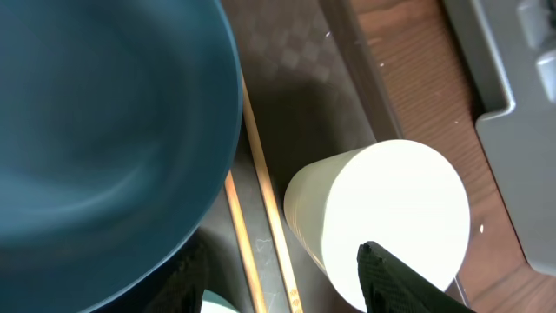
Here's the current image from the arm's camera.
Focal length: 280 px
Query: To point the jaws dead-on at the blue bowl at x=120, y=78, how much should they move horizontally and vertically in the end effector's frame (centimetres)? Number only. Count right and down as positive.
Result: (-9, -4)
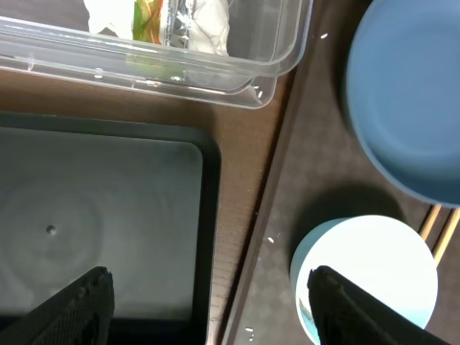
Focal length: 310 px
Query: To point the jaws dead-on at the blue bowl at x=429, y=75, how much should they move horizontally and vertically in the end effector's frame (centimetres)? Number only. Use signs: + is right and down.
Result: (21, -3)
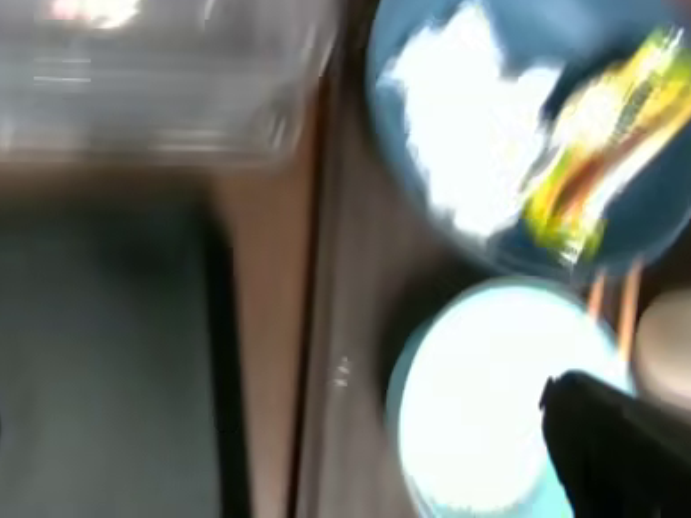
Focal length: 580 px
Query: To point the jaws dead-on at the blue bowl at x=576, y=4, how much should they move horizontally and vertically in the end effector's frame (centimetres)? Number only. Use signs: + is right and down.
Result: (18, -3)
